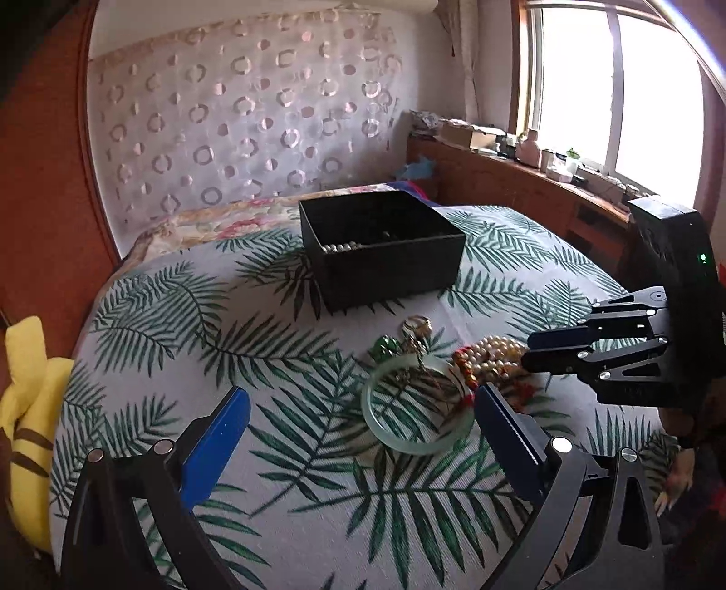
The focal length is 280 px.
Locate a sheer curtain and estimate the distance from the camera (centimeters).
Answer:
(254, 132), 156.2 centimeters

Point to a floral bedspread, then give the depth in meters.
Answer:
[218,227], 1.075 meters

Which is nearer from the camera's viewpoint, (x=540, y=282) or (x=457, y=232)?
(x=457, y=232)

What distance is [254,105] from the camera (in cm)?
143.2

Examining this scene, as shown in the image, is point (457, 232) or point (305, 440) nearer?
point (305, 440)

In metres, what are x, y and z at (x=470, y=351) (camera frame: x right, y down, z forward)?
(0.079, 0.031, 0.193)

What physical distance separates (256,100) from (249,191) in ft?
2.279

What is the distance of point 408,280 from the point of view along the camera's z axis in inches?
9.28

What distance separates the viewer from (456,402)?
0.548 ft

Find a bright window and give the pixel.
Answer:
[604,86]

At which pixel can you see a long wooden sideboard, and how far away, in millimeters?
(513, 186), 1273 millimeters

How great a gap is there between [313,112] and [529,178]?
4.924ft

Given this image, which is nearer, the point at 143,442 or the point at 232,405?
the point at 232,405

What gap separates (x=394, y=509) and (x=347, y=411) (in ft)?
0.219

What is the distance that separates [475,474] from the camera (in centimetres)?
12.9

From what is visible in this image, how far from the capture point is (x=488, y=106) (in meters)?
1.555

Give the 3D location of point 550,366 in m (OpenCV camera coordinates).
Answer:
(0.129, 0.039, 0.158)

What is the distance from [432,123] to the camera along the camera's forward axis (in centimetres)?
174.7

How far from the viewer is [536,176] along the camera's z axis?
3.637ft

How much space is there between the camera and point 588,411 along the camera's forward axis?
0.149 meters

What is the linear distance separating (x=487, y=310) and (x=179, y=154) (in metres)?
2.113
